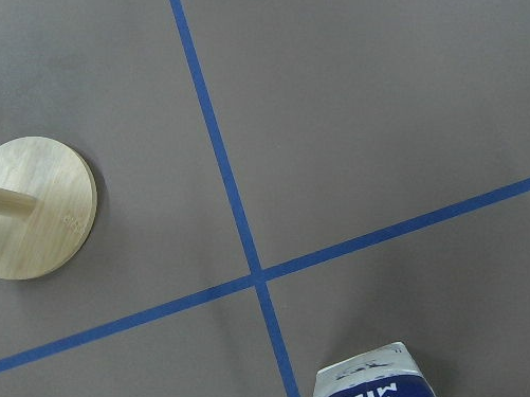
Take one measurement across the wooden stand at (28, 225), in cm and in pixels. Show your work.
Actual size ≈ 12.7 cm
Opposite edges: (28, 137), (28, 278)
Apparent size = 278 − 137 = 141 px
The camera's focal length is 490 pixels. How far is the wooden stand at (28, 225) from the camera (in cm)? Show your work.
Depth = focal length × actual size ÷ apparent size = 490 × 12.7 ÷ 141 = 44.1 cm
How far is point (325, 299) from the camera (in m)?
0.41
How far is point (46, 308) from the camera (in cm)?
42.9
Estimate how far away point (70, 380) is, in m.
0.41
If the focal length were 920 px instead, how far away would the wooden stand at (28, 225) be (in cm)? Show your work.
Depth = focal length × actual size ÷ apparent size = 920 × 12.7 ÷ 141 = 82.9 cm
